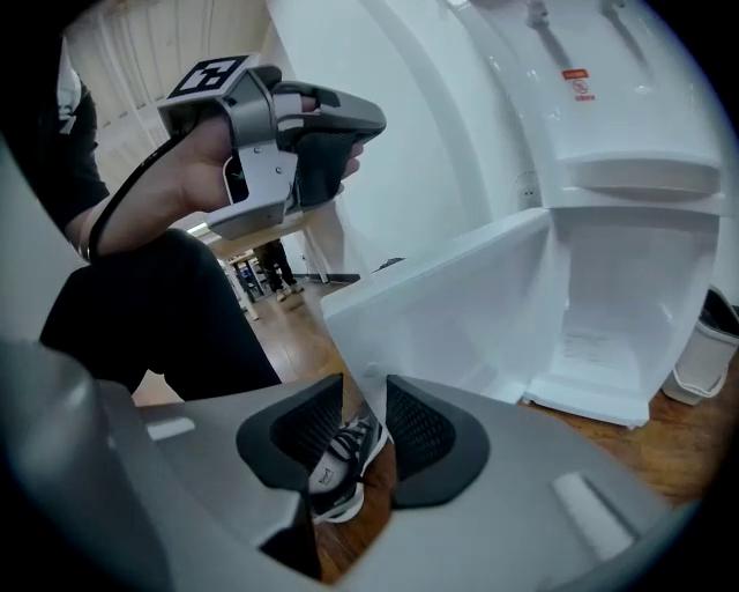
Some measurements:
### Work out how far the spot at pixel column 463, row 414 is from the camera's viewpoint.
Approx. 0.057 m.

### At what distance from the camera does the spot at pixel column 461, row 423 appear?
Approx. 0.052 m.

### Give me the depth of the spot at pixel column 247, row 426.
Approx. 0.045 m.

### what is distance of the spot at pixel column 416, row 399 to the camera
Approx. 0.075 m.

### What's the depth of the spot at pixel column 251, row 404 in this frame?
Approx. 0.059 m.

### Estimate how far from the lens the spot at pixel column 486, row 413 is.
Approx. 0.055 m.

